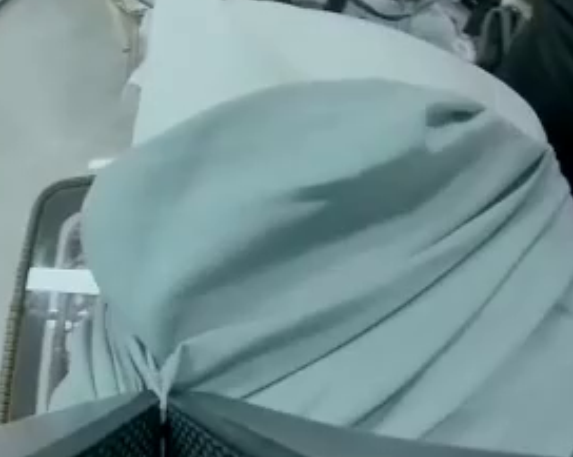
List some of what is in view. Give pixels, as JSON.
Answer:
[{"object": "pillowcase", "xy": [344, 243]}]

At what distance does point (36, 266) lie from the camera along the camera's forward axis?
0.268 meters

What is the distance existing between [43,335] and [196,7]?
1.037 feet

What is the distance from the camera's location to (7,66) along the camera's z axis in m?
1.556

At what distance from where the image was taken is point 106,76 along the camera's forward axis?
1514 mm

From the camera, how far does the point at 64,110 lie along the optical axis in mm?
1338

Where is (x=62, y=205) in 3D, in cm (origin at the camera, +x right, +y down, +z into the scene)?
(-26.2, -3.0, 31.2)

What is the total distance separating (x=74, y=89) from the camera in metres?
1.434

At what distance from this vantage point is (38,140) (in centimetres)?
120.7

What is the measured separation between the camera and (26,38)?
177.6 centimetres

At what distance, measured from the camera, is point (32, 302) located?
24.8cm

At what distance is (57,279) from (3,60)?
2657 mm

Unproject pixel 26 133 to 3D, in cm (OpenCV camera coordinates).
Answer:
(-128.9, -52.2, 122.1)
